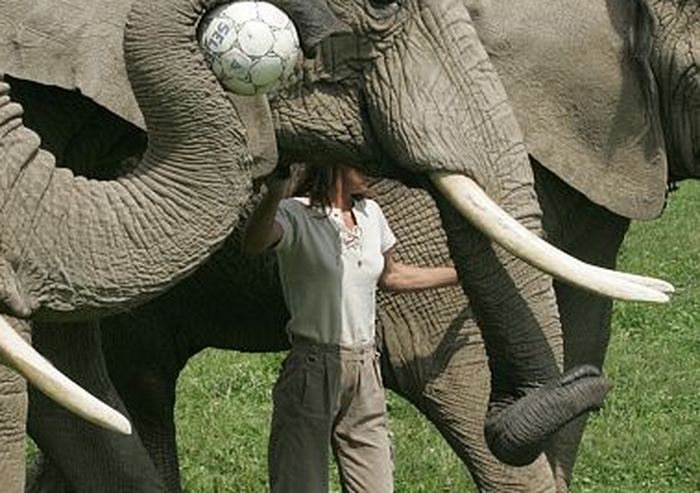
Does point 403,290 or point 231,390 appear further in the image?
point 231,390

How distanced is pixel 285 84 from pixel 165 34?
0.33 meters

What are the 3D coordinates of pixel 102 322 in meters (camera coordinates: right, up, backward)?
(-0.85, -0.26, -6.66)

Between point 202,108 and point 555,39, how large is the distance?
279cm

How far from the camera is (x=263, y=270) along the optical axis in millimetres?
6158

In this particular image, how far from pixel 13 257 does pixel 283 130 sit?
192 centimetres

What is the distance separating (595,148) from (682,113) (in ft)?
1.01

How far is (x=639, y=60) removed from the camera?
663cm

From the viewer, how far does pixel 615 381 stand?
10.4m

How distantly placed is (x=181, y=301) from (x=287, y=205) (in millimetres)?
1237

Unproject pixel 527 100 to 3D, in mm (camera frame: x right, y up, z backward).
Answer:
(597, 493, -6623)

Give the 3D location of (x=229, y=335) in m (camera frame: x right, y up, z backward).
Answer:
(-0.41, -0.30, -6.68)

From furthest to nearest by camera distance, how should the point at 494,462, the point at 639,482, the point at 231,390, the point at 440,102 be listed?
the point at 231,390 > the point at 639,482 > the point at 494,462 > the point at 440,102

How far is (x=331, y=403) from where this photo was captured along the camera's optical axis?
540cm

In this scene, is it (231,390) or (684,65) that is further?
(231,390)

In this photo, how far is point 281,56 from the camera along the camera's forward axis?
165 inches

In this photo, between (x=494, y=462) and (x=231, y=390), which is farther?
(x=231, y=390)

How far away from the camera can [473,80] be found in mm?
5361

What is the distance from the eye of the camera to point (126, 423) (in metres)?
3.42

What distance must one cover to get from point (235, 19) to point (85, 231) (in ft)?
2.47

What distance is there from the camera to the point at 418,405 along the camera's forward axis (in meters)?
6.47

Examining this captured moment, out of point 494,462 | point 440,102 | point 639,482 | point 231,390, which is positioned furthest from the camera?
point 231,390

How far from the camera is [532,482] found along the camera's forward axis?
6364mm
